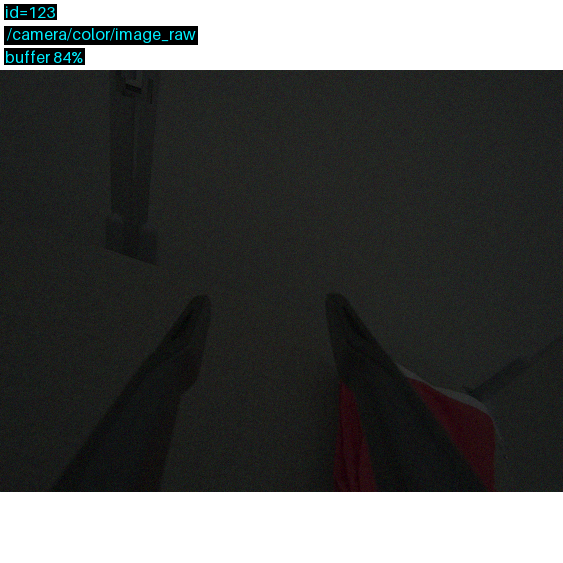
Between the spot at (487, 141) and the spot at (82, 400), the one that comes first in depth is the spot at (82, 400).
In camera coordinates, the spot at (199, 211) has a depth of 55.6 centimetres.
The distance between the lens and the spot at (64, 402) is 17.5 centimetres.
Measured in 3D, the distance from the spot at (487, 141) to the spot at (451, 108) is 8.0 centimetres.
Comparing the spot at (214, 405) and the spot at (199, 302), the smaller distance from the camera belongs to the spot at (199, 302).
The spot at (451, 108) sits 43.4 centimetres from the camera.
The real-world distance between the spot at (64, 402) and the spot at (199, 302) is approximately 15.3 centimetres.
